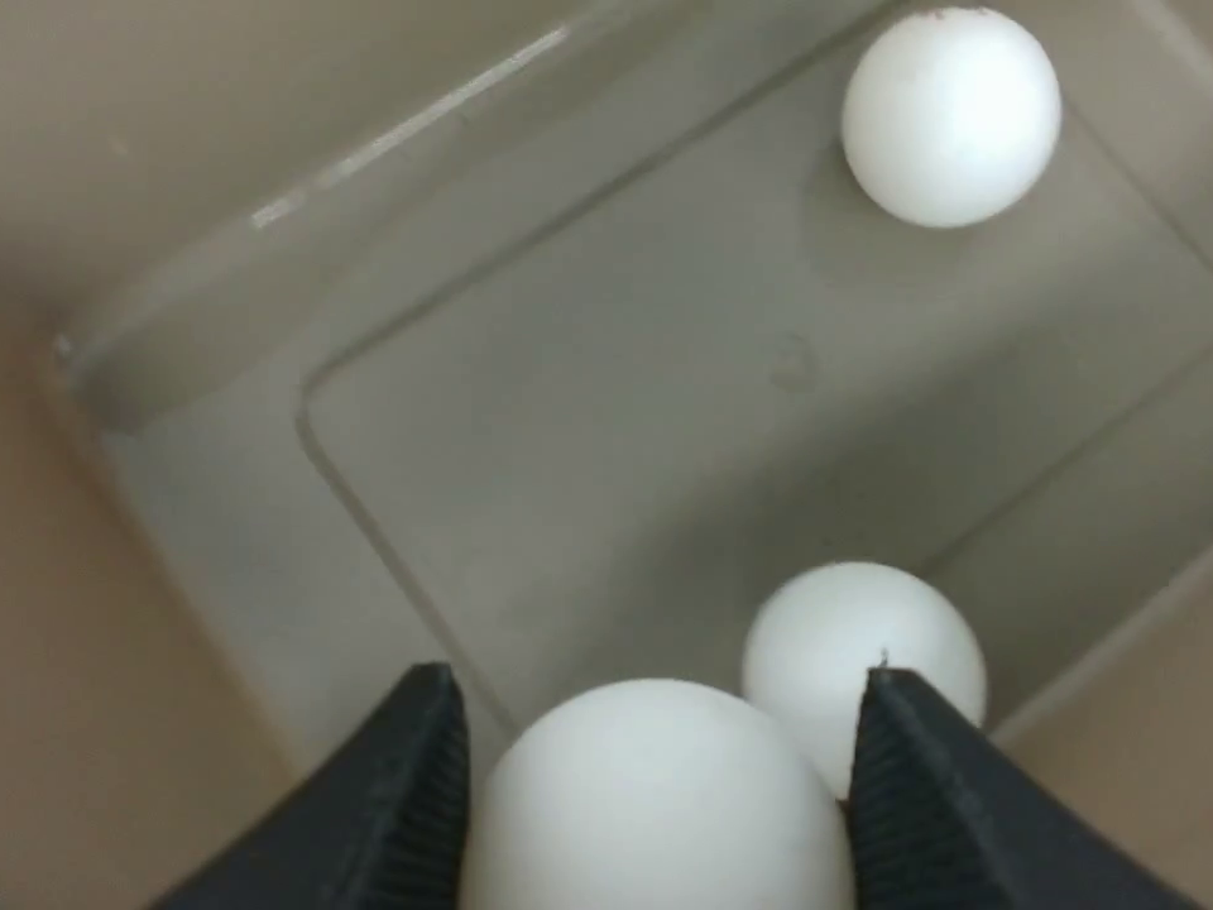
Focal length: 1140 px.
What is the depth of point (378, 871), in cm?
8.2
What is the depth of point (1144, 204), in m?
0.252
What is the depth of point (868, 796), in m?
0.108
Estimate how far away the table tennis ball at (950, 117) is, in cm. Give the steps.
Real size ≈ 4.1 cm
Endpoints: (843, 117), (1060, 117)
Size in the image = 1060 - 843 = 217 px
Depth = focal length × real size / size in the image = 1140 × 4.1 / 217 = 21.5 cm
